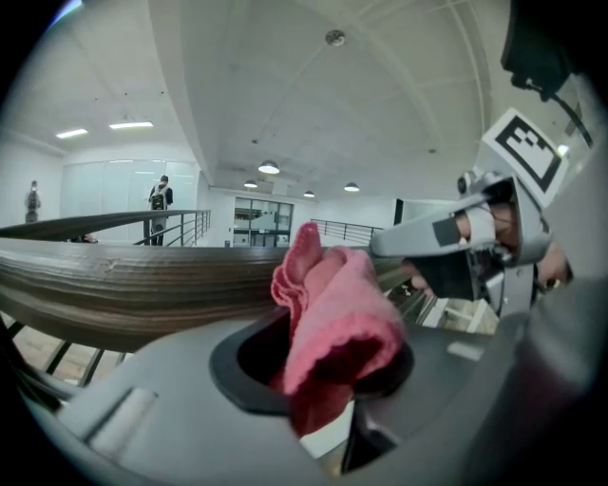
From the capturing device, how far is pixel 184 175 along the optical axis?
3112 millimetres

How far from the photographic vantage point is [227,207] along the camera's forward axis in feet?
21.372

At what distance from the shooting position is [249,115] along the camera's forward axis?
9.532 ft

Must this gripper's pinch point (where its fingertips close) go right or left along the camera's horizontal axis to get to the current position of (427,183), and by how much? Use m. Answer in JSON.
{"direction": "right", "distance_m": 3.988}

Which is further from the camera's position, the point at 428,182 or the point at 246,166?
the point at 246,166

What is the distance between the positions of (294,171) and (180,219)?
5.873 metres

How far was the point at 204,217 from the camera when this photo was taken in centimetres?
476.0

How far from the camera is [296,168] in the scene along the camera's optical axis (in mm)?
6384

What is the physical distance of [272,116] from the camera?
302.3 cm

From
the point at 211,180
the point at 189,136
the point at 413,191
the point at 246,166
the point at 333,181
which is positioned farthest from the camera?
the point at 333,181

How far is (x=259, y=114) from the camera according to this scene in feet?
9.543

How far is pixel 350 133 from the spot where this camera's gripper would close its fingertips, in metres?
4.748

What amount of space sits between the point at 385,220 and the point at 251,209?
6603mm

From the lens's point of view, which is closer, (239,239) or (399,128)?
(399,128)

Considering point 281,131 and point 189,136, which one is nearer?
point 189,136

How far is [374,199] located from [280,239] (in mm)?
5770

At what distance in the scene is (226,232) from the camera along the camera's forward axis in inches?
262.78

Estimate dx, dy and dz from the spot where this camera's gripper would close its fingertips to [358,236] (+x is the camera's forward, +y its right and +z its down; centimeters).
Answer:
(598.6, 239.5, 1.4)

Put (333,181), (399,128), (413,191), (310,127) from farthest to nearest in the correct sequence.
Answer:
(333,181) > (413,191) > (310,127) > (399,128)

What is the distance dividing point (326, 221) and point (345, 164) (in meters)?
3.182

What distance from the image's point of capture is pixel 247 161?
5551 millimetres

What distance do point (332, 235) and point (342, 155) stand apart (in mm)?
4002

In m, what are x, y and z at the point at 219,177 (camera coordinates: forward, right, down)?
(5.895, -4.010, -2.768)

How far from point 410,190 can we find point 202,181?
23.226 ft

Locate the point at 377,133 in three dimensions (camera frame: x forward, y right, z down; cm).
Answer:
(321.7, 204.1, -285.7)

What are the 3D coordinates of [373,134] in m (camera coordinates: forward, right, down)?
(3.302, 1.963, -2.871)
